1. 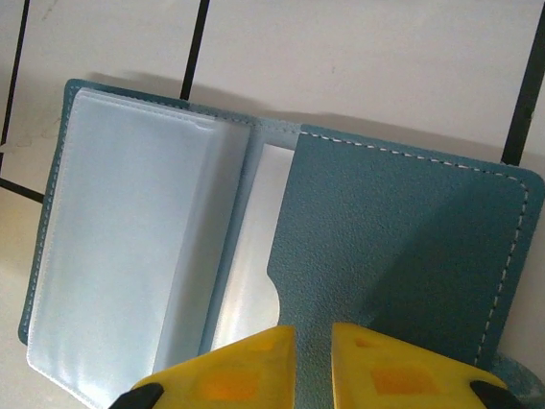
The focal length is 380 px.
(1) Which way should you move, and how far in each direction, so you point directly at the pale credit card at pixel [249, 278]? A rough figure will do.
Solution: left 2 centimetres / up 1 centimetre
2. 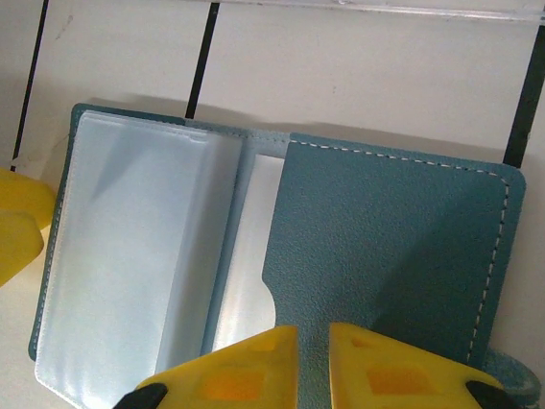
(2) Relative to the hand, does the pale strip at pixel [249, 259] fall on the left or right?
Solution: left
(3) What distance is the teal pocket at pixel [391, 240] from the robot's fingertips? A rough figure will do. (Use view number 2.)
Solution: about 3 centimetres
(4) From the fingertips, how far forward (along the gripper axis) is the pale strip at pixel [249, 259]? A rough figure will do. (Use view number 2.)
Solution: about 2 centimetres
